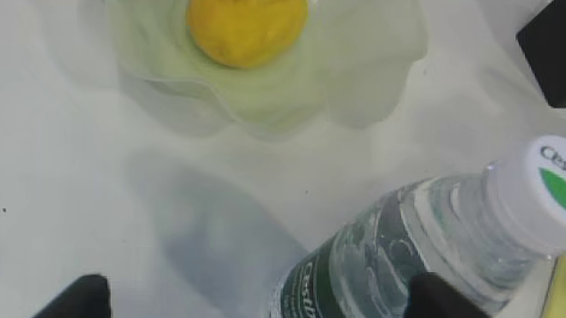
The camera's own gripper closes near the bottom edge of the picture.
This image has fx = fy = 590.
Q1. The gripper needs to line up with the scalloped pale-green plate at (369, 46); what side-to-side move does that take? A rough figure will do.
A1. 8 cm right, roughly.

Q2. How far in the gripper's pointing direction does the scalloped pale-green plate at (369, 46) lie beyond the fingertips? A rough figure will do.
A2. About 30 cm along the axis.

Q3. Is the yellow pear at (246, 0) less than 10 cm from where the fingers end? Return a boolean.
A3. false

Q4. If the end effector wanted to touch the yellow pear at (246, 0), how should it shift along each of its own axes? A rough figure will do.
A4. Move the gripper 1 cm left, 4 cm up and 24 cm forward.

